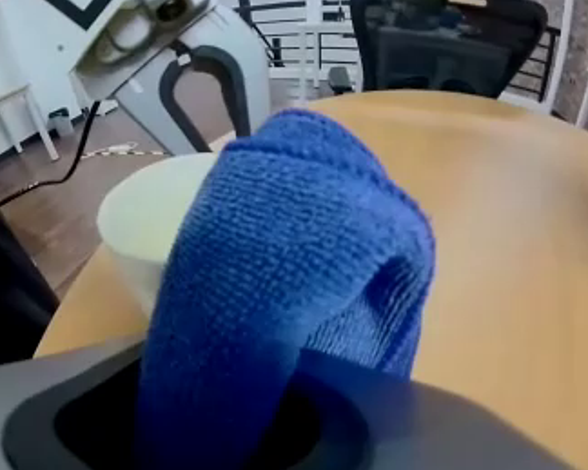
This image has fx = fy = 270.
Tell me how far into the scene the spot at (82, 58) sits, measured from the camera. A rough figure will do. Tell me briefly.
It's about 4 inches away.

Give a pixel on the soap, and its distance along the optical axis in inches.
The camera can't see the soap from here.

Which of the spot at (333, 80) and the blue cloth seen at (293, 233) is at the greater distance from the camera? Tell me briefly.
The spot at (333, 80), it's more distant.

